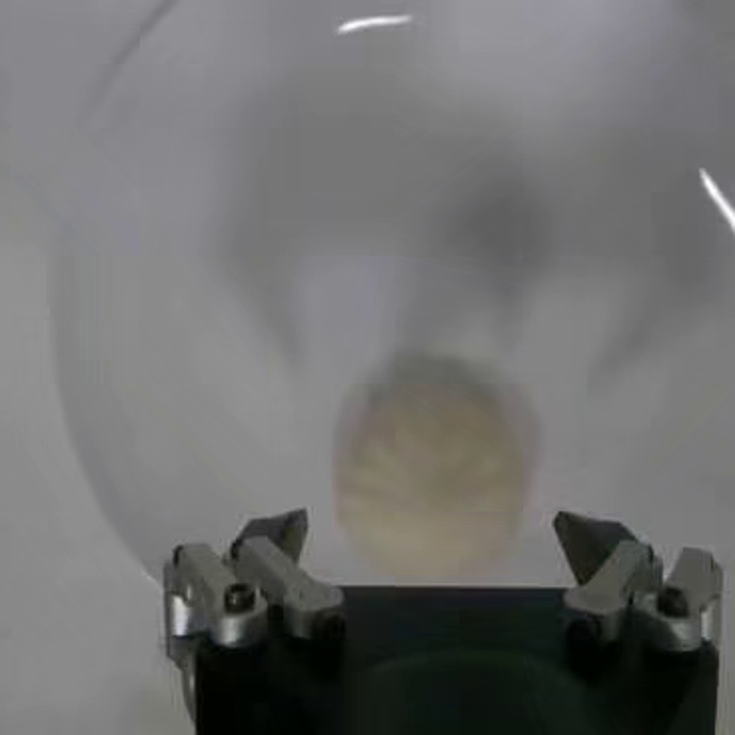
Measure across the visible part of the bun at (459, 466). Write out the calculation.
Physical size: about 9.1 cm
Endpoints: (334, 461), (528, 470)
Size in the image = sqrt((528 - 334)^2 + (470 - 461)^2) = 194 px
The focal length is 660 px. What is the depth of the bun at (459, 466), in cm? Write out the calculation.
Distance = focal length * physical size / size in the image = 660 * 9.1 / 194 = 31.0 cm
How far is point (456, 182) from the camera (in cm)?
29.1
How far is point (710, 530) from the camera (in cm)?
32.1
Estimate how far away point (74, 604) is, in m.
0.299
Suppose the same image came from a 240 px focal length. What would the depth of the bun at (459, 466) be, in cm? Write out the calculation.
Distance = focal length * physical size / size in the image = 240 * 9.1 / 194 = 11.3 cm
